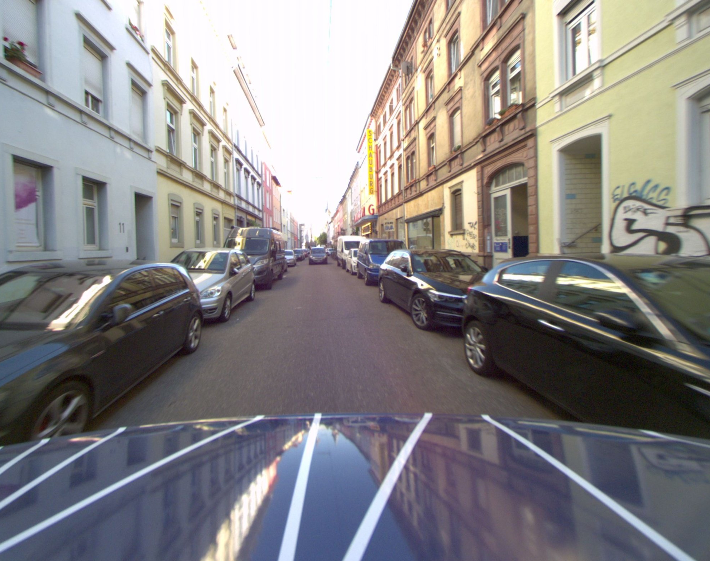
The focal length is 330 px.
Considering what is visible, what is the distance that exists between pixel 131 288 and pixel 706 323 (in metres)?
5.59

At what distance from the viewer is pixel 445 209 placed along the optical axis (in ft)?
51.2

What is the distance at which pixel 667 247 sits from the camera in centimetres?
624

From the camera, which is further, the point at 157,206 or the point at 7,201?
the point at 157,206

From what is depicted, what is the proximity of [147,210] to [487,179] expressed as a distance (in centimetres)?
1203

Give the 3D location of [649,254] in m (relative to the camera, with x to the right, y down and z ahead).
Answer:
(5.23, -0.50, 6.51)

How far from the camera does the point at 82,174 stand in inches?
284

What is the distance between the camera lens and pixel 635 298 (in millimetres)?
2490

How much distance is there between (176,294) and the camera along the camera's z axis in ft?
14.7

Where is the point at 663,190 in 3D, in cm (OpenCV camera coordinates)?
(526, -159, 617)

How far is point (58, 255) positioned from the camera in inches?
260

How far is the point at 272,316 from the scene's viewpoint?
7957mm

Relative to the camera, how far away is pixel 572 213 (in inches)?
337

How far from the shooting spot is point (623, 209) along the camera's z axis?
696 cm

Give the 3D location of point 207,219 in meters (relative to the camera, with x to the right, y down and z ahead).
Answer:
(-7.92, -3.23, 16.36)

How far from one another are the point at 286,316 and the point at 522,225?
9.23 metres

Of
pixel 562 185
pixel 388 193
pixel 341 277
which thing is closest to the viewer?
pixel 562 185

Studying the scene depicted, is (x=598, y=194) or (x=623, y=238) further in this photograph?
(x=598, y=194)

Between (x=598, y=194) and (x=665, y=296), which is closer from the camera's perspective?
(x=665, y=296)

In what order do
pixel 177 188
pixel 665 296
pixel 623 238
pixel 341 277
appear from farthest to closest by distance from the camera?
pixel 341 277 > pixel 177 188 > pixel 623 238 > pixel 665 296

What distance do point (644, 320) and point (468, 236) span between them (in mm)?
11659

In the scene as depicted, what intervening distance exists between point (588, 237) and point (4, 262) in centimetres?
1268

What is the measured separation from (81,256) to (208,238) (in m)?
9.37
